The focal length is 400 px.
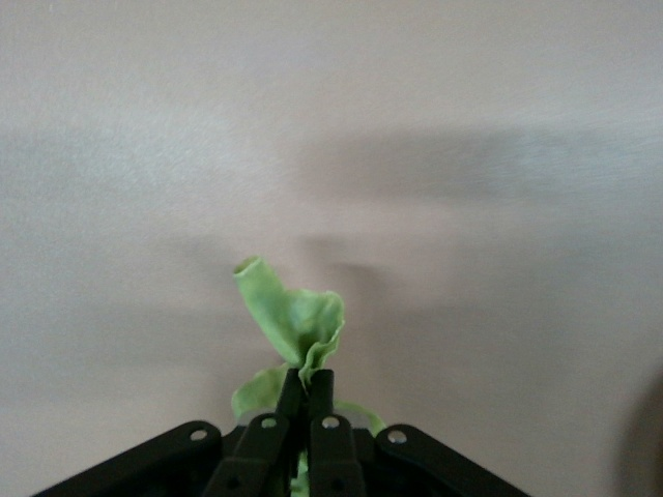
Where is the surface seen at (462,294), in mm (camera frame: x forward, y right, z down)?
(210, 67, 22)

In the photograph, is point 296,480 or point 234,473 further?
point 296,480

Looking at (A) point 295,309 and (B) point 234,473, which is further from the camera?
(A) point 295,309

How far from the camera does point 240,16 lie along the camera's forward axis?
18.1 cm

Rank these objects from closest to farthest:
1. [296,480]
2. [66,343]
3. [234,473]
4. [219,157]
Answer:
[234,473], [296,480], [219,157], [66,343]

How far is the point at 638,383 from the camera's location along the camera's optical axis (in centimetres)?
22.1

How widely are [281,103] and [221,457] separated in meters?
0.15

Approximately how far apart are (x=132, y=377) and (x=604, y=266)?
259 mm

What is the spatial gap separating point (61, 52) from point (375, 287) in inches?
7.30

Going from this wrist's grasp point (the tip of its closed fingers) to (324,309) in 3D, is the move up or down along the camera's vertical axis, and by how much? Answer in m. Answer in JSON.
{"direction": "up", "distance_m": 0.042}

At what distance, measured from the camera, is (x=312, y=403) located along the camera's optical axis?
0.13 m

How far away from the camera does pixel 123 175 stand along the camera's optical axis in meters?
0.20

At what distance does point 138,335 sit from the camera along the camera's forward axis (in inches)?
8.42

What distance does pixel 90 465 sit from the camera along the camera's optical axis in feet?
0.76

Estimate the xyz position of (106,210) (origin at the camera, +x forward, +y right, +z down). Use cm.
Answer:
(19.9, -11.4, -2.1)

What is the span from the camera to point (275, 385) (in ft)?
0.50

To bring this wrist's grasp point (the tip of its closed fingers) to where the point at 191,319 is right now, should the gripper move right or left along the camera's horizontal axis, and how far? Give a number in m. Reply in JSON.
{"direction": "left", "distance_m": 0.066}

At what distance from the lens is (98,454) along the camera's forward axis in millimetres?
230

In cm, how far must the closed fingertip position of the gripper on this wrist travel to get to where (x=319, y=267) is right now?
6.9

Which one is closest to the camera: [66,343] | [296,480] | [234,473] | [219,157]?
[234,473]

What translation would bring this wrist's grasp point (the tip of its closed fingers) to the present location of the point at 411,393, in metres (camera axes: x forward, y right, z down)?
(0.058, 0.053, 0.016)

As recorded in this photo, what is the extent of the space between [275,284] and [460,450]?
16.1 cm

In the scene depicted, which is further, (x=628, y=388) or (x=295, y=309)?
(x=628, y=388)

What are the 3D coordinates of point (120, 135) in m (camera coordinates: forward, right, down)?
(0.192, -0.103, -0.057)

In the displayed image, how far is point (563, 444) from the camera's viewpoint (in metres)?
0.23

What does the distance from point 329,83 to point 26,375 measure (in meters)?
0.23
